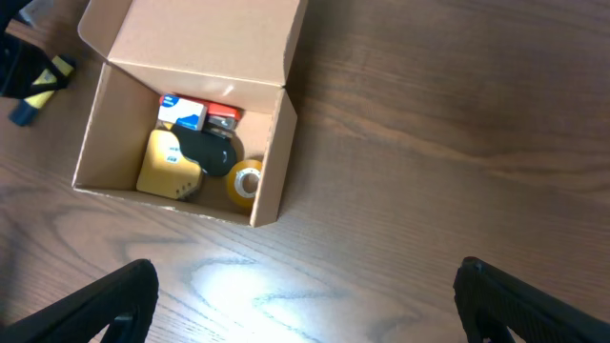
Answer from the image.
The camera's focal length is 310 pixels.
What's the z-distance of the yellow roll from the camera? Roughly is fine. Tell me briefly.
Close to 368 mm.

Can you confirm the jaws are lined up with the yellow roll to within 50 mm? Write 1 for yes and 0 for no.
0

